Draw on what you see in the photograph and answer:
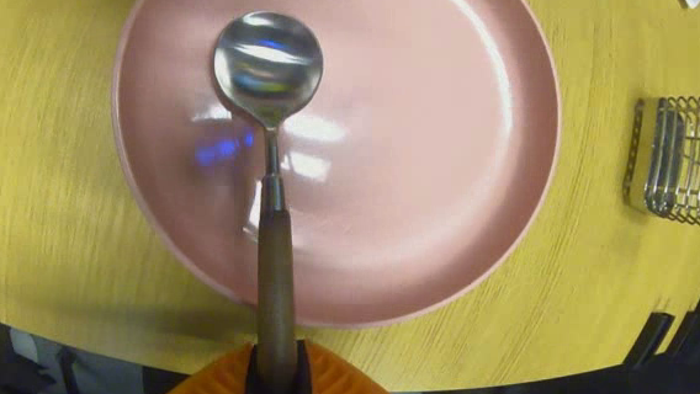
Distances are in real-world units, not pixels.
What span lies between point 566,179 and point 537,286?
0.08m

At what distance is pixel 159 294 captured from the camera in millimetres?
166

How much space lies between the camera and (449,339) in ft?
0.75

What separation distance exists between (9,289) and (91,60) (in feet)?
0.44

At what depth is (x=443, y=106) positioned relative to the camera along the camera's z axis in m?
0.19

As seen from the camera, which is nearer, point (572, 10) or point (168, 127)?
point (168, 127)

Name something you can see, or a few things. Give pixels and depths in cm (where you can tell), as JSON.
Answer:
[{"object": "wire cutlery holder", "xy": [683, 158]}, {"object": "pink plate", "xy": [446, 102], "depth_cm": 19.2}, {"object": "spoon", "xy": [269, 102], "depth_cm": 15.3}]

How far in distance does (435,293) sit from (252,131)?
0.385 feet

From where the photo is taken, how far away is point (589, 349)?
0.982 ft

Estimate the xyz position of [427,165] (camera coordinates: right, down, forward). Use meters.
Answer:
(0.038, -0.017, 0.193)

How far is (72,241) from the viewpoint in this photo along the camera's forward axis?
149 millimetres

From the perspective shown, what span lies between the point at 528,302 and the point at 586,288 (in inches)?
2.76

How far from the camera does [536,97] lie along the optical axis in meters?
0.19

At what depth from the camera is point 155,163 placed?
0.476 ft

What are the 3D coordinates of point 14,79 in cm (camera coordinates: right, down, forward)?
(-14.9, -6.2, 12.9)

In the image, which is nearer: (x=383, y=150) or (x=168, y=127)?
(x=168, y=127)

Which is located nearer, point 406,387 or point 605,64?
point 406,387

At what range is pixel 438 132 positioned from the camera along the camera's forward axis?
193mm
